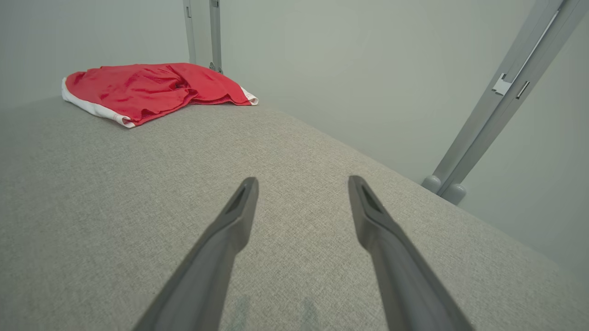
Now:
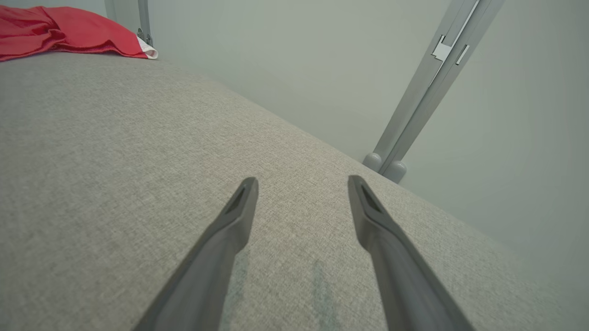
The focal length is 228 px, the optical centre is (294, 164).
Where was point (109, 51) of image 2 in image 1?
[226, 102]
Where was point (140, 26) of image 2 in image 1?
[212, 61]
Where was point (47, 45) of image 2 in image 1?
[186, 100]
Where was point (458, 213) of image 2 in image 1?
[519, 235]
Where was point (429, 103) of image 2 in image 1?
[489, 132]
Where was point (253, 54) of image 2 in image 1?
[316, 86]
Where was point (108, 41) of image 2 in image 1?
[227, 94]
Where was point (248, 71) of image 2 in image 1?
[311, 100]
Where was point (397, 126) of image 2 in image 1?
[457, 152]
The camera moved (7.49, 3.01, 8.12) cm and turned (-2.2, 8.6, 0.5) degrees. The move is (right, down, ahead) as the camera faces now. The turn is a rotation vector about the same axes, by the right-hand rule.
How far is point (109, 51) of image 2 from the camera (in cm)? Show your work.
Same point in image 1: (226, 102)
Lens distortion: too large to triangulate
Estimated depth ≈ 32.0 cm
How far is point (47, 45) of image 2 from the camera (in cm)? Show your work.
Same point in image 1: (186, 100)
Lens distortion: too large to triangulate
Estimated depth ≈ 26.9 cm
